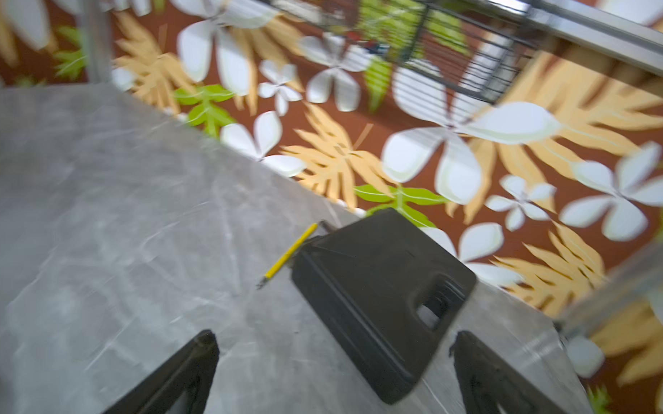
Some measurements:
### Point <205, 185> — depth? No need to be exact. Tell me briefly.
Approximately 44 cm.

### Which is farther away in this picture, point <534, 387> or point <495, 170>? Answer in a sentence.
The more distant is point <495, 170>.

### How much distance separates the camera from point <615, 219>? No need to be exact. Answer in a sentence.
Point <615, 219> sits about 40 cm away.

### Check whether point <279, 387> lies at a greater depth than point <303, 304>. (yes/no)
No.

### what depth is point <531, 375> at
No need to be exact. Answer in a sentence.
I'd estimate 35 cm.

